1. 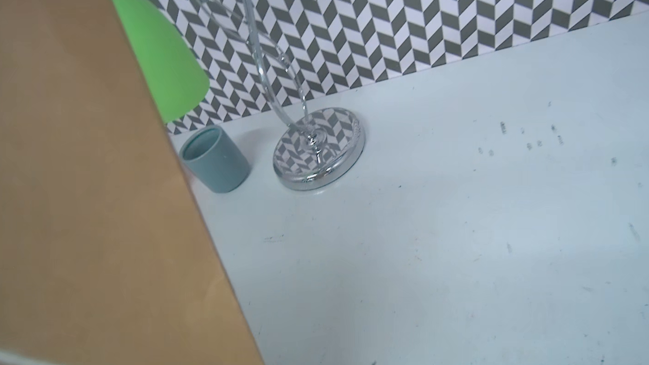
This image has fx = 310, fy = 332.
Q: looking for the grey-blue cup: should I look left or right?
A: Left.
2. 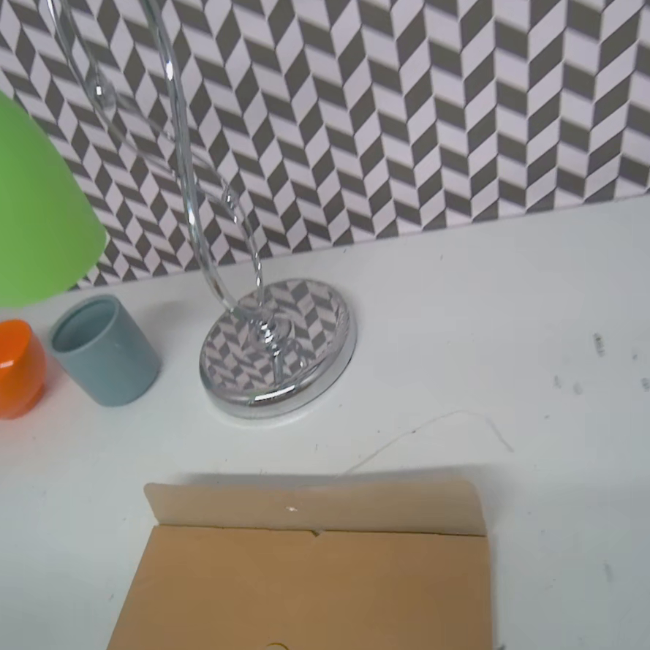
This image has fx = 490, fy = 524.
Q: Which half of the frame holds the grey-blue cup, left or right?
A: Left.
